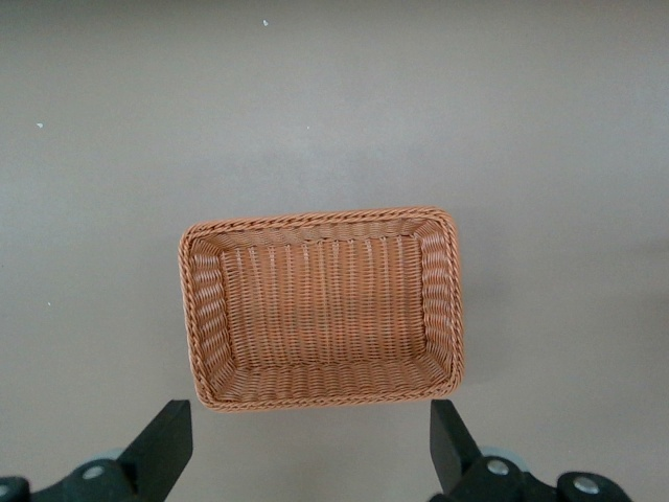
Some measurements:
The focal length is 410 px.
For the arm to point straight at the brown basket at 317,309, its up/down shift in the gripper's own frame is 1.8 inches down.
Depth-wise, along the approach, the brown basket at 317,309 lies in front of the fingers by 15.4 inches.
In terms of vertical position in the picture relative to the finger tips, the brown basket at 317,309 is further up.
